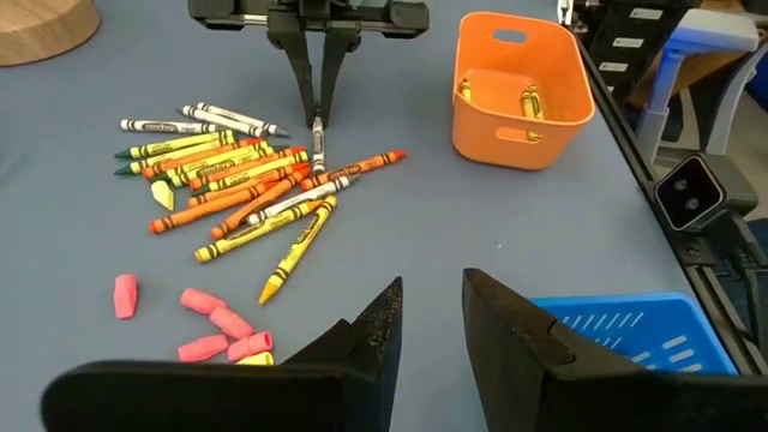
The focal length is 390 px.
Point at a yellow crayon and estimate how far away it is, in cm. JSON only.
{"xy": [276, 281], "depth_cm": 24.2}
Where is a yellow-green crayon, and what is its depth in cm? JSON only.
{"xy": [153, 149], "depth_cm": 30.4}
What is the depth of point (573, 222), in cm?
29.9
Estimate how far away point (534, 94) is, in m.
0.38
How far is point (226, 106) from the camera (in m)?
0.35
